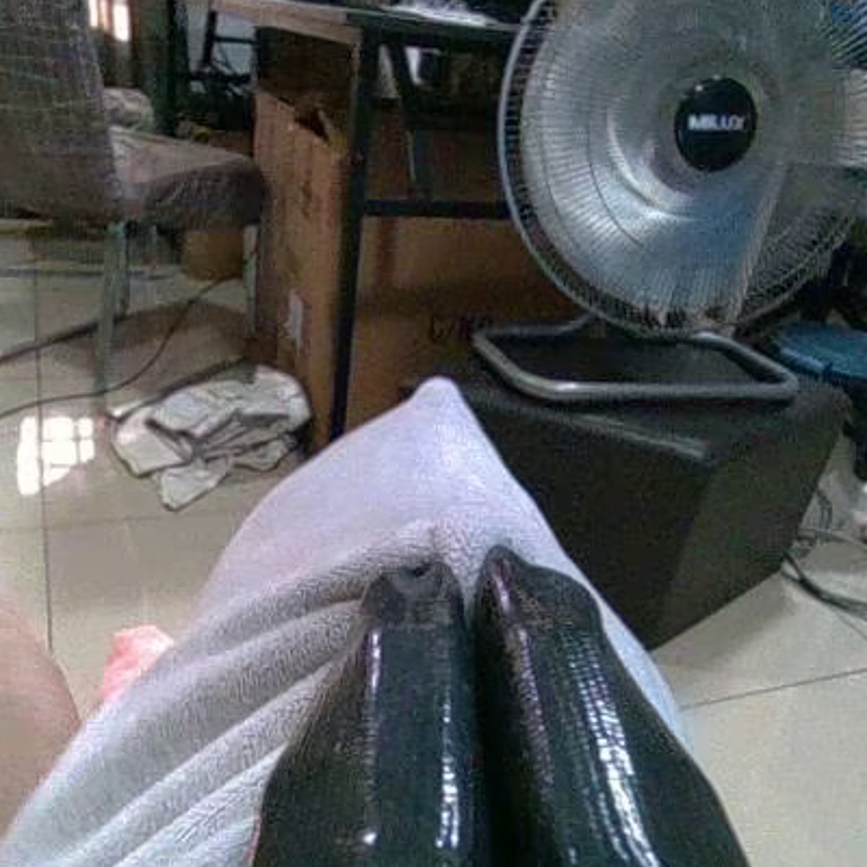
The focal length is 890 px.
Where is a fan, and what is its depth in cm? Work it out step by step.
Position in the image: (692, 133)
Edge pixels: (506, 196), (859, 196)
Size in the image = 859 - 506 = 353 px
Actual size: about 40.0 cm
Depth = focal length * actual size / size in the image = 890 * 40.0 / 353 = 100.8 cm
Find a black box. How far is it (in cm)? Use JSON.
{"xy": [677, 506], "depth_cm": 99.9}
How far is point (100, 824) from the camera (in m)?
0.118
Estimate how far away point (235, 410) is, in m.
1.342
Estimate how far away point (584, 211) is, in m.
0.978
